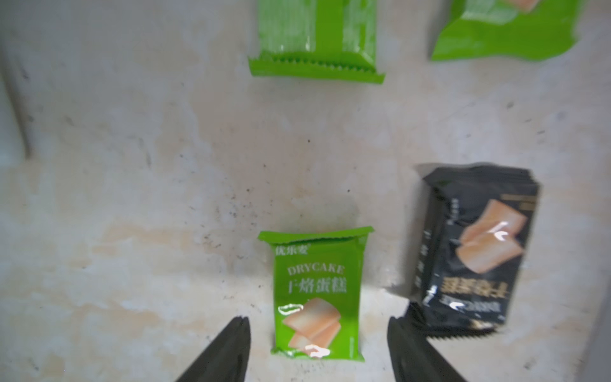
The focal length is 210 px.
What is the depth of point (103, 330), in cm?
12.6
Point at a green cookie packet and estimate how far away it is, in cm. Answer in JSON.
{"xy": [525, 29], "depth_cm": 8.0}
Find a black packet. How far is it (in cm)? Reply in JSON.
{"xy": [482, 199], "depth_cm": 9.4}
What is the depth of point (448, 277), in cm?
10.2
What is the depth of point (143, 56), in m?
0.094
